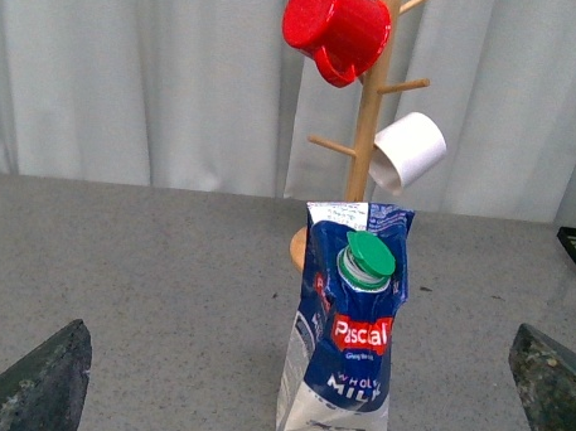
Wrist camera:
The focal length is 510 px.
left or right to line up w/ the cup seen at (339, 25)? Tell me briefly. Answer: Right, that's it.
How much farther forward along the approach axis is the cup seen at (339, 25) than the fingertips? Tell me briefly. Answer: Roughly 0.364 meters.
up or down in the cam view to aim at the cup seen at (339, 25)
Tell me briefly. Answer: Up, toward the cup seen at (339, 25).
